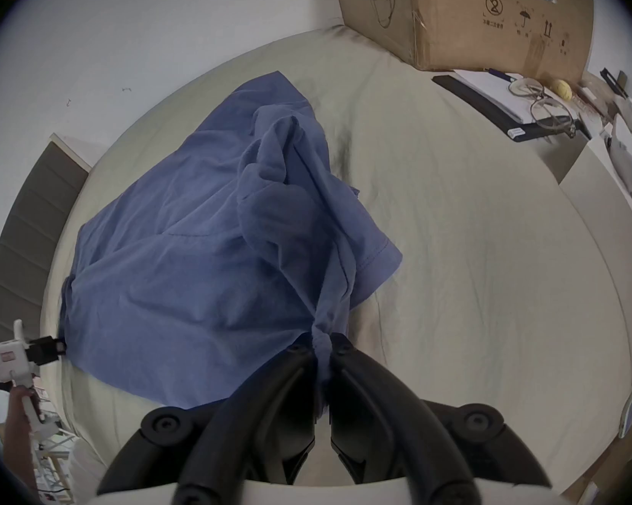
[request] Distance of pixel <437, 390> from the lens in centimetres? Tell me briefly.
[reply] Approximately 10.4cm.
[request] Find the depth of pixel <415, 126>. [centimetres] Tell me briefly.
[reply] Maybe 18.6cm.
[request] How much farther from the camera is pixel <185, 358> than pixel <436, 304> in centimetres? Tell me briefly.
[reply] About 2.0cm further away.
